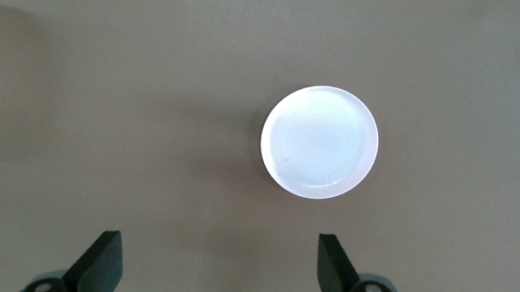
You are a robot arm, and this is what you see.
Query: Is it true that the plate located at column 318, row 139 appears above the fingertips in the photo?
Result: Yes.
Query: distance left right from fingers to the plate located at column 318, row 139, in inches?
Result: Best guess: 5.2 inches to the right.
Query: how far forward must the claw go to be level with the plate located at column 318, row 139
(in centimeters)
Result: 37.6 centimeters forward.
